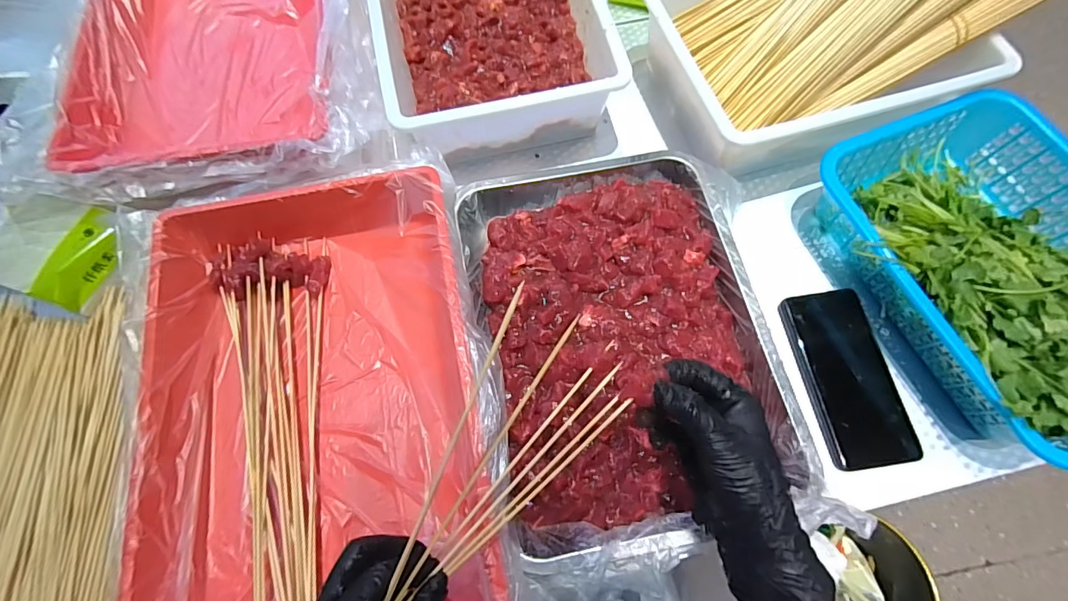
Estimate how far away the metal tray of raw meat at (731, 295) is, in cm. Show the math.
Edges: (593, 163), (678, 530)
True size across the line of sight ≈ 33.6 cm
Apparent size = √((678 − 593)² + (530 − 163)²) = 377 px
Focal length ≈ 470 px
Depth = focal length × true size / apparent size = 470 × 33.6 / 377 = 41.9 cm
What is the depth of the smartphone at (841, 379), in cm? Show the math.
Edges: (816, 293), (880, 468)
True size across the line of sight ≈ 17.1 cm
Apparent size = √((880 − 816)² + (468 − 293)²) = 186 px
Depth = focal length × true size / apparent size = 470 × 17.1 / 186 = 43.2 cm
